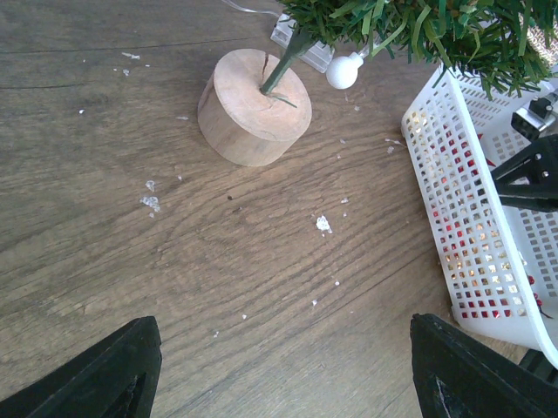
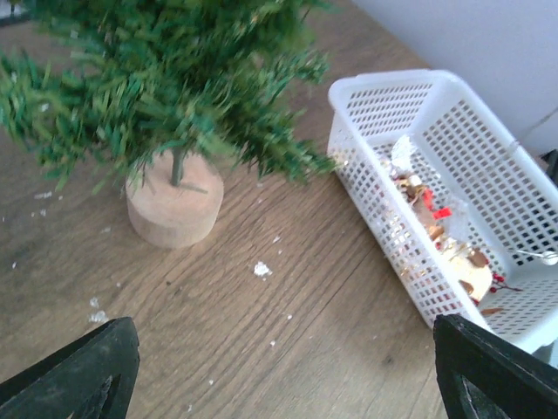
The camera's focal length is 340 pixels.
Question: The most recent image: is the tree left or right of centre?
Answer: left

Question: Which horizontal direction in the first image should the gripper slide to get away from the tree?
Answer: left

